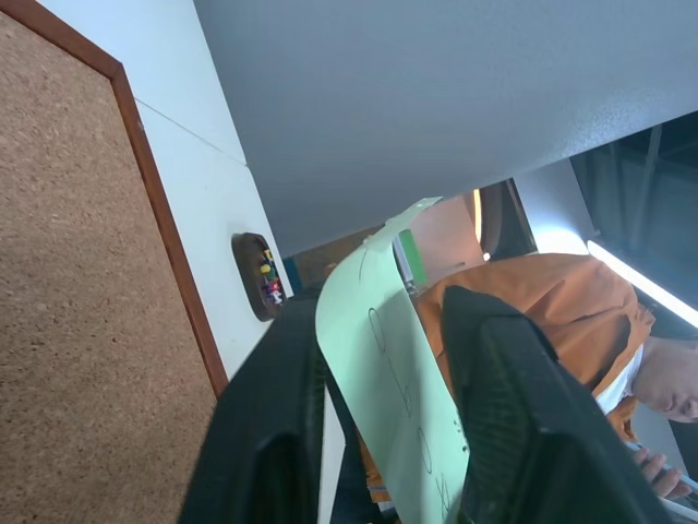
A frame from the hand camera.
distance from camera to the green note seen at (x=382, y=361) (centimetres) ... 9.2
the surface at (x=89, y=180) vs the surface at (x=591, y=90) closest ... surface at (x=89, y=180)
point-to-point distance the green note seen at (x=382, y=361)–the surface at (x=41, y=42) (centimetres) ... 22.3
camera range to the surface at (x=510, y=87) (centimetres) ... 74.7
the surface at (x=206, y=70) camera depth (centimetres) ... 54.2
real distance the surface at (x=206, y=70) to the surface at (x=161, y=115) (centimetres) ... 24.1
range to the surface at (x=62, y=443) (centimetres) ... 13.8
